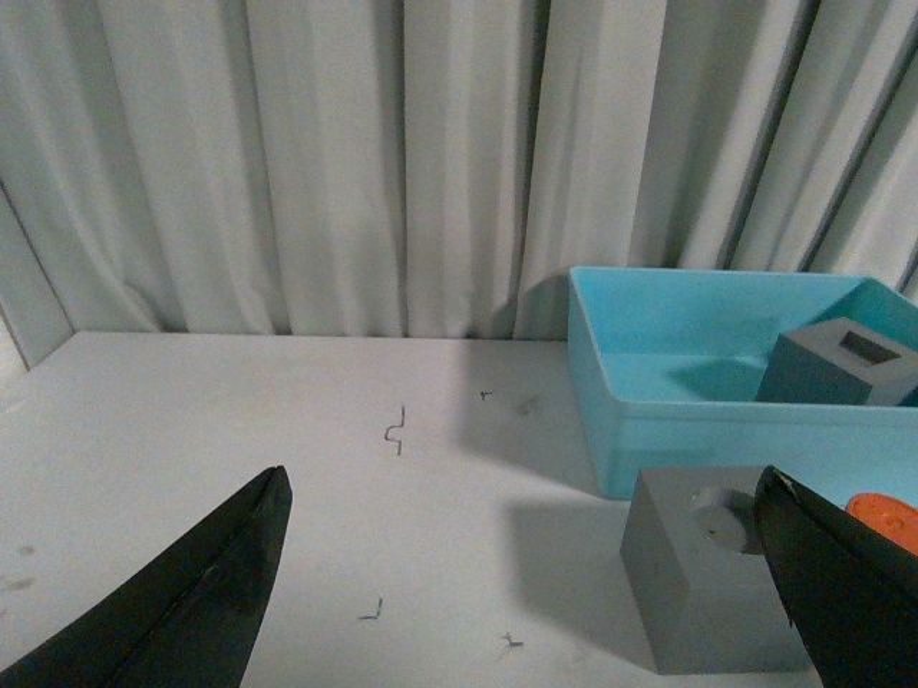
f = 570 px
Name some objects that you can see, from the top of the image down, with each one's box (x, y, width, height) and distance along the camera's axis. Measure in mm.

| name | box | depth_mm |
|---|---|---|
| gray curtain | [0, 0, 918, 364] | 545 |
| gray block with hole | [756, 318, 162, 88] | 478 |
| orange round object | [846, 493, 72, 63] | 327 |

